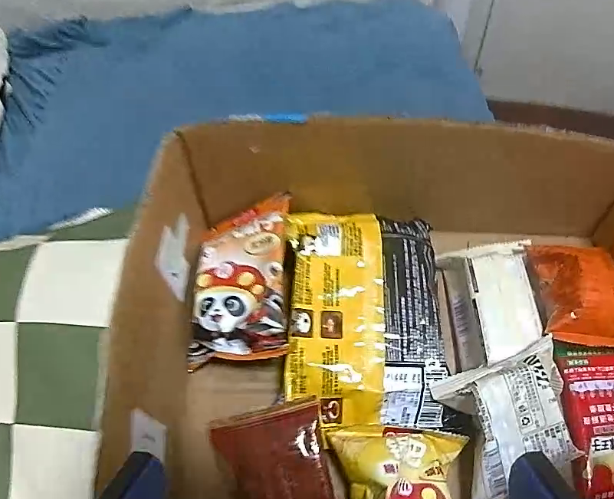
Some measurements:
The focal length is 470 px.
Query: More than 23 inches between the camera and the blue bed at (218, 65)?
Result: yes
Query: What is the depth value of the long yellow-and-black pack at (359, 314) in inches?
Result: 11.5
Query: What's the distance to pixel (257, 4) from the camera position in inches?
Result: 54.0
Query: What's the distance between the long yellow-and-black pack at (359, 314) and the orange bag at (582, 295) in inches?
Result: 6.0
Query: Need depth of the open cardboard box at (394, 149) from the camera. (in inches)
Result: 11.9
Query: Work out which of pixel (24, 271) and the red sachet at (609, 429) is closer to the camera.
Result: red sachet at (609, 429)
